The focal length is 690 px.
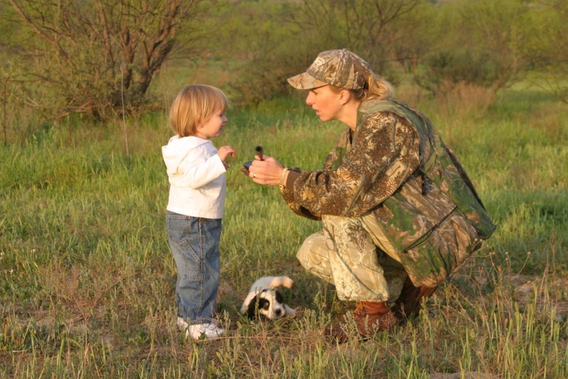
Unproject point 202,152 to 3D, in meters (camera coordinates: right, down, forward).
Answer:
(-0.41, -0.19, 3.45)

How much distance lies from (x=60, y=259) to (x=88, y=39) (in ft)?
23.1

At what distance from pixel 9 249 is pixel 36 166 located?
2.59m

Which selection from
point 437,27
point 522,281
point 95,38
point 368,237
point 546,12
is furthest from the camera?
point 437,27

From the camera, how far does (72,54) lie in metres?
10.1

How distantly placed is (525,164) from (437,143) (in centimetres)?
530

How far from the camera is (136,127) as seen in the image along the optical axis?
30.5 ft

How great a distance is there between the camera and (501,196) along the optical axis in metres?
6.45

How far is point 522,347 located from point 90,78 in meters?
8.00

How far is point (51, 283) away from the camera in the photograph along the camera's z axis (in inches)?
164

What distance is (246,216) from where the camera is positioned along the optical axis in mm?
5840

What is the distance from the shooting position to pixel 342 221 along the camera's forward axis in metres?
3.59

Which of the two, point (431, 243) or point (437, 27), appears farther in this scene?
point (437, 27)

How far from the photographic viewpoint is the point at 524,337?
11.7 ft

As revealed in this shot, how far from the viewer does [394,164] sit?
3.36m

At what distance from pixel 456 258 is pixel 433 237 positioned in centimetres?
20

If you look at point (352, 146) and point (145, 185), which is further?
point (145, 185)

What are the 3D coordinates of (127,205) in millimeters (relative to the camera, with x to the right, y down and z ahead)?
(-1400, 144, 6155)

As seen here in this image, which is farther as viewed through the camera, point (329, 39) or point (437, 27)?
point (437, 27)

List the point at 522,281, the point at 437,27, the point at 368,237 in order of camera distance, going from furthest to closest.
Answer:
1. the point at 437,27
2. the point at 522,281
3. the point at 368,237

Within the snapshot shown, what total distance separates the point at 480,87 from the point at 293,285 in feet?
45.5

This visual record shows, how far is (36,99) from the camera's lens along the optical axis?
9696 mm

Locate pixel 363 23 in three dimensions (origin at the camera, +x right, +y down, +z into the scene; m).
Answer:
(2.21, -4.61, 19.09)
